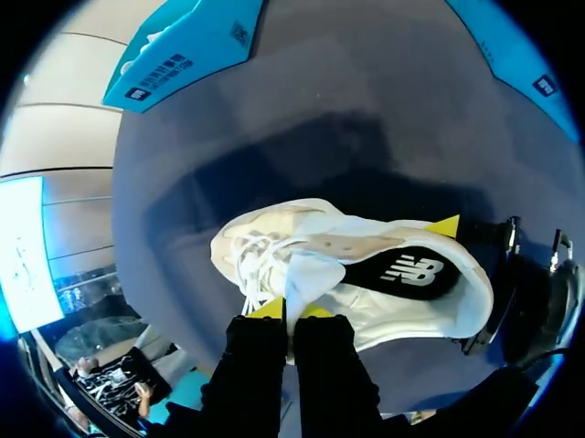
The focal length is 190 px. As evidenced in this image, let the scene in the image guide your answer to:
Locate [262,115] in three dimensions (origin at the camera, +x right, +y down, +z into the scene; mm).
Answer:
(-38, -145, 229)

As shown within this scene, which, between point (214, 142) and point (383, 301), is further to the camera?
point (214, 142)

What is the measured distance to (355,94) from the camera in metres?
0.18

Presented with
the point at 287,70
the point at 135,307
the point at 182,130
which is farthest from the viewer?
the point at 135,307

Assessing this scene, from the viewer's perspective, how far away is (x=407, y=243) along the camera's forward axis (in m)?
0.11

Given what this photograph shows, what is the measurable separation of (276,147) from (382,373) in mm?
375

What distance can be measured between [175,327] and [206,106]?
1.657 ft

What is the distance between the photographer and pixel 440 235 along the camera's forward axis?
0.370 ft

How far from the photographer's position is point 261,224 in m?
0.19

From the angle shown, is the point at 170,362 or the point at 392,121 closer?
the point at 392,121

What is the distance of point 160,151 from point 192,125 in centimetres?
10.9

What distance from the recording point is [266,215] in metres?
0.19

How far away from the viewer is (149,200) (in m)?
0.34

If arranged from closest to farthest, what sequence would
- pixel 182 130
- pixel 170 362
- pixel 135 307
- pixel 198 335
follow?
pixel 182 130, pixel 198 335, pixel 135 307, pixel 170 362

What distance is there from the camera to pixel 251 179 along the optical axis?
9.69 inches

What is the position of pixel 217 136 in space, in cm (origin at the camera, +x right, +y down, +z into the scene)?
(-11.3, -13.3, 25.9)

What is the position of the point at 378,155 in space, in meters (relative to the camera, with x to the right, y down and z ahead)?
(0.097, -0.075, 0.189)

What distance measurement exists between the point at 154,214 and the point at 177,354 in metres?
1.10

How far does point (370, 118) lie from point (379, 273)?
0.17 meters

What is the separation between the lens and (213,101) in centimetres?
25.5

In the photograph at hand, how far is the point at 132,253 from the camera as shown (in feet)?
1.37

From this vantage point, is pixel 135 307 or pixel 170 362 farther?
pixel 170 362

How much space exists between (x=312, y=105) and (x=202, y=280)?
0.32m
